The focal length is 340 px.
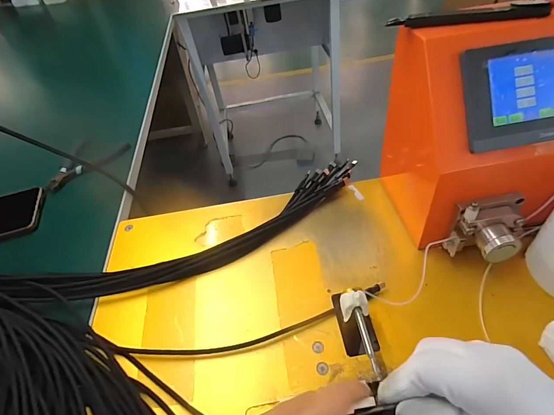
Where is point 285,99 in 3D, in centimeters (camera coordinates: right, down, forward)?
(4.7, -55.4, 172.4)

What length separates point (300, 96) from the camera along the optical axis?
1710mm

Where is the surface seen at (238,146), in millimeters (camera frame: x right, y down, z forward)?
(-196, -319, 1759)

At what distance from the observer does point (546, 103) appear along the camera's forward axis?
0.899ft

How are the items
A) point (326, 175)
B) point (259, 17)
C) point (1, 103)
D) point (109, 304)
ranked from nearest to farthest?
point (109, 304) < point (326, 175) < point (259, 17) < point (1, 103)

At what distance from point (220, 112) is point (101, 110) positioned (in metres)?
0.52

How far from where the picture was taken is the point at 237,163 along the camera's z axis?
5.489 feet

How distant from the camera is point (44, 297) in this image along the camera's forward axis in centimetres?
36.5

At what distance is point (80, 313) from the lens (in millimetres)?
349

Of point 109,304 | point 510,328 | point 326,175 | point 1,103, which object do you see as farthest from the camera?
point 1,103

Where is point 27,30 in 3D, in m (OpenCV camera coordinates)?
(-0.898, -0.641, 1.242)

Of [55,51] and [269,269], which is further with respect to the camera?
[55,51]

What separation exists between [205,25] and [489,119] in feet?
4.08

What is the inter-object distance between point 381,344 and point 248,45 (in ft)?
3.90

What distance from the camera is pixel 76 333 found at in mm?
331

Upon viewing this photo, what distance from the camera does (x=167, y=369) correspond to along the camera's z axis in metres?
0.31

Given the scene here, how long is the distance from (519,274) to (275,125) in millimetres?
1523

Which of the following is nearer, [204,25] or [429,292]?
[429,292]

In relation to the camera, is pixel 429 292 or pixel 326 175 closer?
pixel 429 292

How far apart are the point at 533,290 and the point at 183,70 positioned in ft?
4.94

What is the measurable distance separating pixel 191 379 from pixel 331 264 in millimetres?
169

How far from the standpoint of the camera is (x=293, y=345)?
314 millimetres

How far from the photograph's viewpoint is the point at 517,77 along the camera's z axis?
0.27 meters
